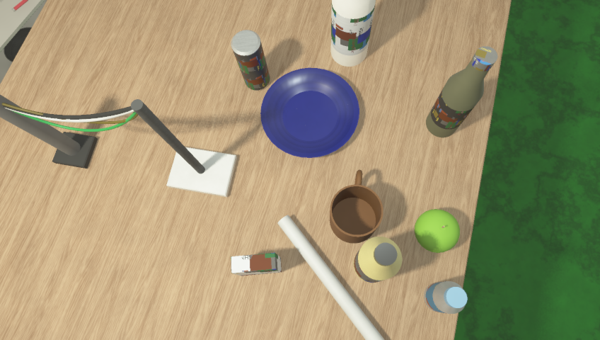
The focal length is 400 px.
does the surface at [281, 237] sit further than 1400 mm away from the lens No
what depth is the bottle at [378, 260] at It's 534 mm away.
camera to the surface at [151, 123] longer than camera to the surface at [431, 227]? No
